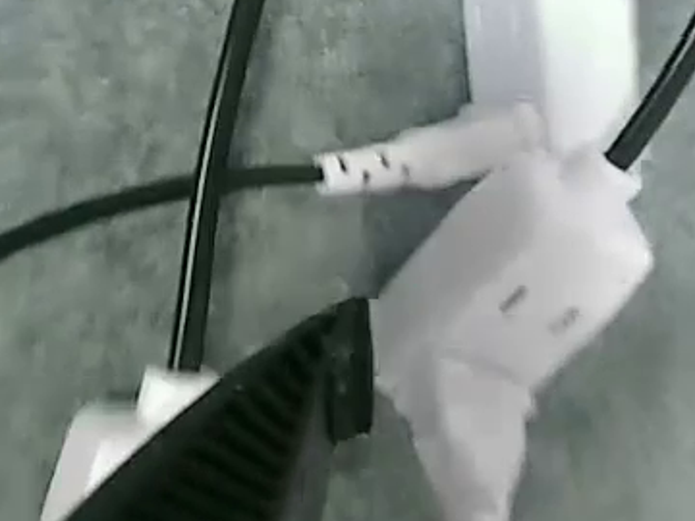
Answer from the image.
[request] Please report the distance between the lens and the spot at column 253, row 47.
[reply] 149 millimeters
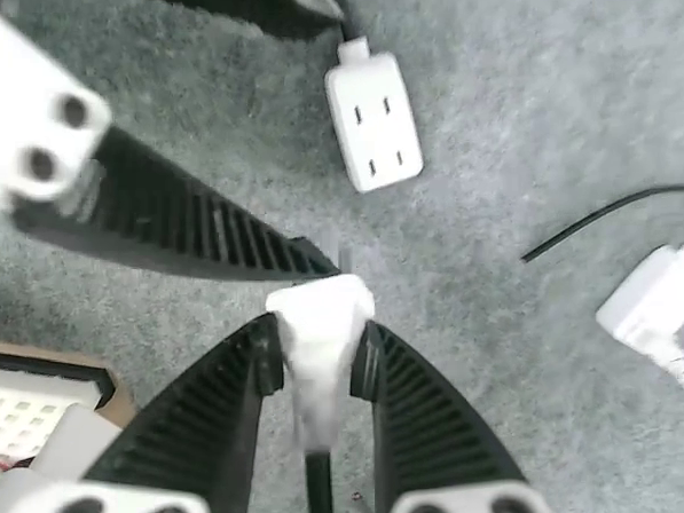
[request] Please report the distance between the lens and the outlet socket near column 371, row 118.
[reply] 204 millimeters
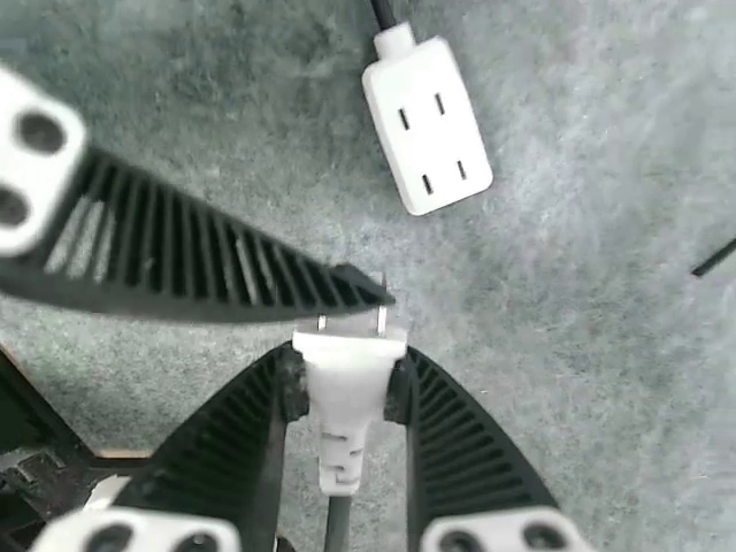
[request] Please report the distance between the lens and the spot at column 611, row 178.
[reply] 189 millimeters
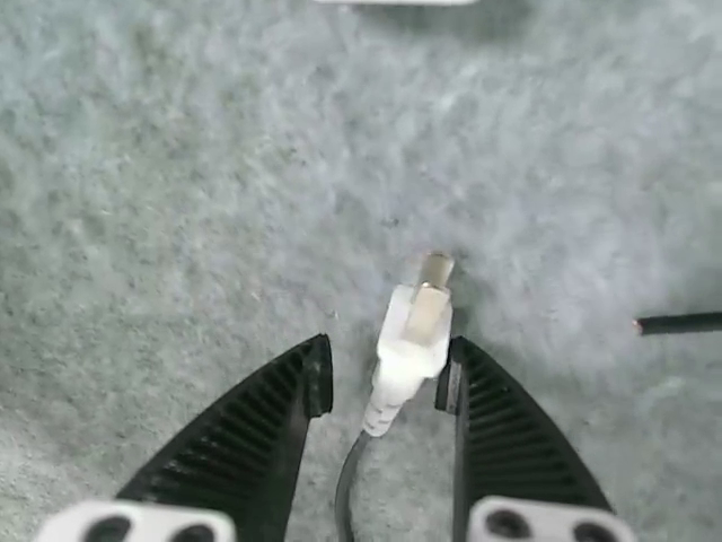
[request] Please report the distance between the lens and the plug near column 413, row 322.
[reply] 108 millimeters
